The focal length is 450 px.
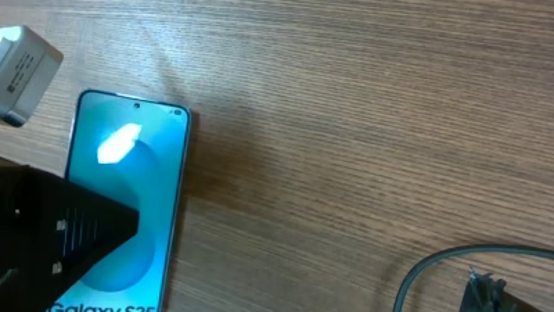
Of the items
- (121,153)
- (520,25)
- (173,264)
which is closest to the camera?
(520,25)

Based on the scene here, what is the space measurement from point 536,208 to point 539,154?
0.026m

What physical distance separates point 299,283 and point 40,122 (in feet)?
0.737

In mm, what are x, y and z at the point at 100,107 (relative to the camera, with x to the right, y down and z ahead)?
(-103, -28, 254)

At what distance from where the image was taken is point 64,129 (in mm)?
319

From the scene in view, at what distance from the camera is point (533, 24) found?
232 mm

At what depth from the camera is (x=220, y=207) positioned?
278 mm

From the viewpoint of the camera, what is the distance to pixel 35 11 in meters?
0.336

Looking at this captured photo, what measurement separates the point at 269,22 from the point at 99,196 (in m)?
0.144

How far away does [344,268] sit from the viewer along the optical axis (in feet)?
0.834

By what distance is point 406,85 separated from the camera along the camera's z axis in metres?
0.249

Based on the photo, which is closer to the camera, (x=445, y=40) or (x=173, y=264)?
(x=445, y=40)

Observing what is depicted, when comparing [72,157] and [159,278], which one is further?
[159,278]

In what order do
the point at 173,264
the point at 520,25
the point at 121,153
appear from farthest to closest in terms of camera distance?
the point at 173,264 > the point at 121,153 > the point at 520,25

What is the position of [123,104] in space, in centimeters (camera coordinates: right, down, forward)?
(-9.1, -3.1, 26.1)

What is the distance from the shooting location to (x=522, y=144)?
0.231 meters

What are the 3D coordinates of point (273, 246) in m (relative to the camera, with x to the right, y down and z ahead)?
(-0.003, 0.052, 0.267)

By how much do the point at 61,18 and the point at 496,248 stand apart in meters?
0.326

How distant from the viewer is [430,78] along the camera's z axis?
0.246 meters

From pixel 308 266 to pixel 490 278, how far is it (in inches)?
3.64

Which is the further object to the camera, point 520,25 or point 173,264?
point 173,264

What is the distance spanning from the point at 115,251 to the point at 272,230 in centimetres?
9.3

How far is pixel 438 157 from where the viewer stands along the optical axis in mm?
242
